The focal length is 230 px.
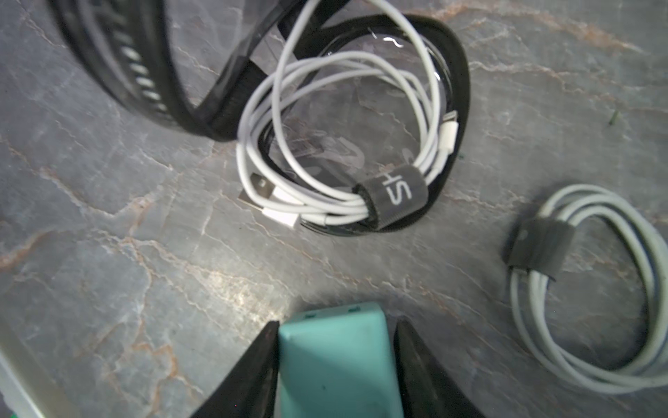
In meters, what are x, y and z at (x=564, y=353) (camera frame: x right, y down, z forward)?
(0.089, 0.054, 0.090)

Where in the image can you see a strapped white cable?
(325, 213)

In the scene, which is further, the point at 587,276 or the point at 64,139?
the point at 64,139

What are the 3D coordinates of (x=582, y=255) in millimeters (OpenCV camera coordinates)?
(111, 22, 105)

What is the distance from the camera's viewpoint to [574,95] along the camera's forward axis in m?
0.12

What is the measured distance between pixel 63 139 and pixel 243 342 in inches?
6.08

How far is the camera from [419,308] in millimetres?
106

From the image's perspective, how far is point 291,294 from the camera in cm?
11.1

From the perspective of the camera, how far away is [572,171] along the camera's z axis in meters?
0.11

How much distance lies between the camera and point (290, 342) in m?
0.08

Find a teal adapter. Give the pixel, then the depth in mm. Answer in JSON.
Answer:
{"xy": [340, 361], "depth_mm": 78}

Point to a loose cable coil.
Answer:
(579, 289)

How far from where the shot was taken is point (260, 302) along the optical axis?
0.364 feet

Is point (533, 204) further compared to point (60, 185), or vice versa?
point (60, 185)

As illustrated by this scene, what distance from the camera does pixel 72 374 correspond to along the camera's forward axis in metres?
0.11

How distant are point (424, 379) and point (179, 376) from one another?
108mm

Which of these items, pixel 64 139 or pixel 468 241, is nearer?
pixel 468 241

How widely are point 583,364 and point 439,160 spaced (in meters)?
0.09

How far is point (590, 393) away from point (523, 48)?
15.5 centimetres

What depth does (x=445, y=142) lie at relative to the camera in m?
0.10
